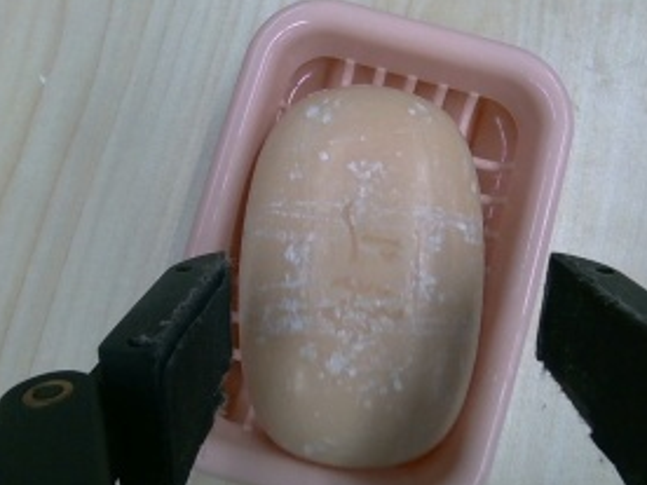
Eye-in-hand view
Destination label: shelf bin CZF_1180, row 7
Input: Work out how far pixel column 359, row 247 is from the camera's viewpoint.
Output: 11.2 centimeters
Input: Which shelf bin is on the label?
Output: The label gives shelf bin CZF_1180.
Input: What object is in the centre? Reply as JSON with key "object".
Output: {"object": "bar of soap"}
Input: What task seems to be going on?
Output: The gripper seems to be lining up to grasp the soap or its dish.
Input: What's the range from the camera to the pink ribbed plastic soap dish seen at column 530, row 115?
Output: 13.0 centimeters
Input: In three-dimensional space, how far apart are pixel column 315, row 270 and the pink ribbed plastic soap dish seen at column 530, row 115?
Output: 7.0 centimeters
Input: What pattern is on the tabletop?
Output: Pale wood grain
